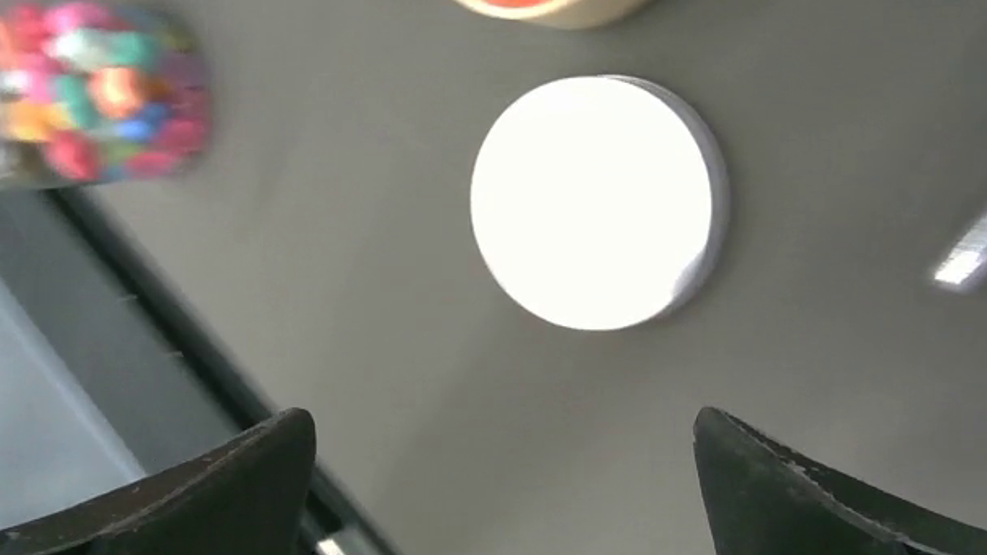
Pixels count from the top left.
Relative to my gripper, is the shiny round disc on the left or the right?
Right
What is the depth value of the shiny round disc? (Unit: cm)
Approx. 20.8 centimetres
